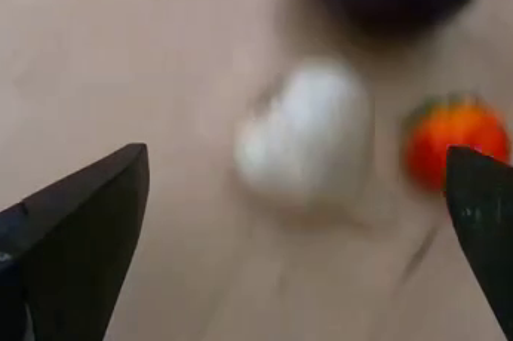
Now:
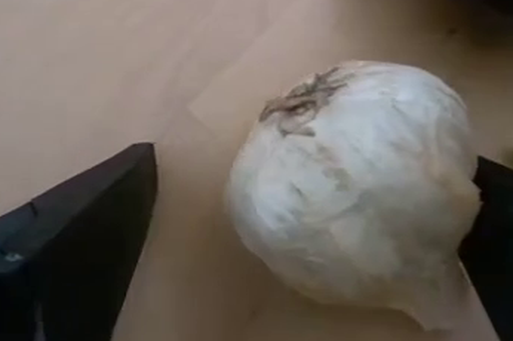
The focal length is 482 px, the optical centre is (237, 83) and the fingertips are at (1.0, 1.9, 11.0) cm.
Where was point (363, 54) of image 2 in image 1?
[296, 65]
